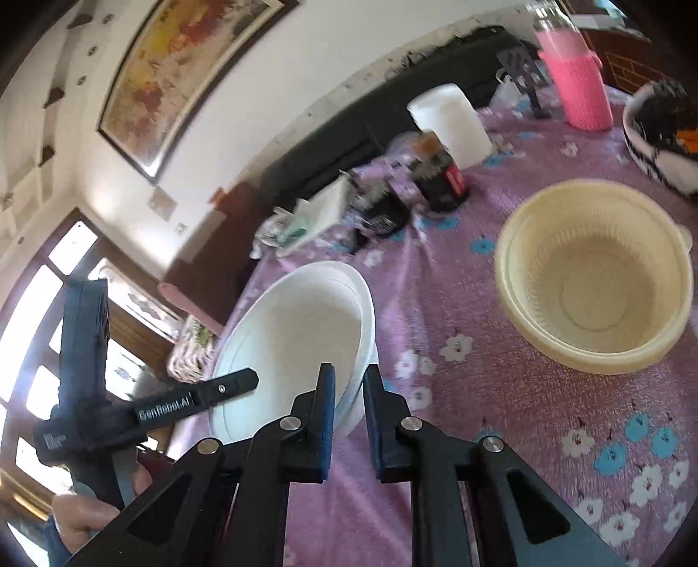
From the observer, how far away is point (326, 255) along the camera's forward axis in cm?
43.0

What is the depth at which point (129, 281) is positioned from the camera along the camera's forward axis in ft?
8.290

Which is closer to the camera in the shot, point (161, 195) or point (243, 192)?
point (243, 192)

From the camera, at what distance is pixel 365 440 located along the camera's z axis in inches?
7.52

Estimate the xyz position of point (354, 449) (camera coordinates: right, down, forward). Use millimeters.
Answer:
(8, 116, 187)

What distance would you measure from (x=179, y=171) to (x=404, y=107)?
181.2 centimetres

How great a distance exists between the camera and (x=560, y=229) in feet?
0.507

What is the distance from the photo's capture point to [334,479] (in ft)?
0.599

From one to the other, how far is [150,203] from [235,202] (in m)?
1.312

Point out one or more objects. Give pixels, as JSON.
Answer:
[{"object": "black-and-white patterned bowl", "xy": [663, 131]}, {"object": "empty cream ribbed bowl", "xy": [598, 279]}]

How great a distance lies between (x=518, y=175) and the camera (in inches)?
9.37

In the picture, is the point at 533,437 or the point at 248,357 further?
the point at 248,357

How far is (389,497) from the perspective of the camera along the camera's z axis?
14.5 centimetres

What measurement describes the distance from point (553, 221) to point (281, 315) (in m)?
0.235

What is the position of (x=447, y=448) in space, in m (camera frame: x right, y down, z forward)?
(0.029, 0.042, 0.064)

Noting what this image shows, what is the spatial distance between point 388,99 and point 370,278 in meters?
1.232

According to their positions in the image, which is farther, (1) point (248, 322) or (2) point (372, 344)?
(1) point (248, 322)

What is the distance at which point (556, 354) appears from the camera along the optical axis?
0.100 metres
